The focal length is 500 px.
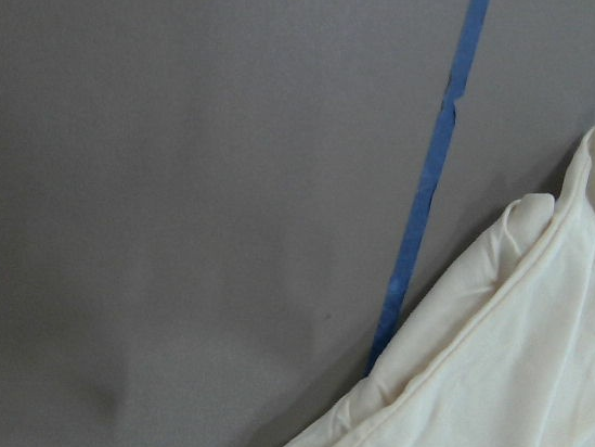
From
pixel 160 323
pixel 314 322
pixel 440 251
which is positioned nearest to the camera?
pixel 160 323

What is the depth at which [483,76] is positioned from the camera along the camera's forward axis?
22.0 centimetres

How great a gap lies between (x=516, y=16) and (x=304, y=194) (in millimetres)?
131

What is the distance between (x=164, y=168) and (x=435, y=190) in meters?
0.11

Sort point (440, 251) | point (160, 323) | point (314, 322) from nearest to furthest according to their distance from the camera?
point (160, 323) → point (314, 322) → point (440, 251)

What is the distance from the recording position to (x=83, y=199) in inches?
6.11

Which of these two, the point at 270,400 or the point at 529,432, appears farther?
the point at 529,432

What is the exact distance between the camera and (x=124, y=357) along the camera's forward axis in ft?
0.54

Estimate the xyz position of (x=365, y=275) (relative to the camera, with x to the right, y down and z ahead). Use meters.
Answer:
(0.027, 0.021, 0.202)

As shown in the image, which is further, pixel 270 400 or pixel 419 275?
pixel 419 275

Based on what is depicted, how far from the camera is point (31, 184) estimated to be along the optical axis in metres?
0.15

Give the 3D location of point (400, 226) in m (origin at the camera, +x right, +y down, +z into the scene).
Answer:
(0.042, 0.001, 0.208)

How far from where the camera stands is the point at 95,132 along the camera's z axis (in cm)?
15.5

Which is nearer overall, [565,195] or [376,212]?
[376,212]

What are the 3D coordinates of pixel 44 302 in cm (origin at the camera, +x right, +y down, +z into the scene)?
(-7.7, 2.4, 15.2)

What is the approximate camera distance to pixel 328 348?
0.20 meters

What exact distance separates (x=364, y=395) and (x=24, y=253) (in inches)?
4.96

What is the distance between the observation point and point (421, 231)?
0.21m

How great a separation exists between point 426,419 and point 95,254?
0.439ft

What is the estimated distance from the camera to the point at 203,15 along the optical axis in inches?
6.60

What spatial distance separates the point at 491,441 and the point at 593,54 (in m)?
0.19

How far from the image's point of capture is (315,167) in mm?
189

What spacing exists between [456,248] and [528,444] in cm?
9.1
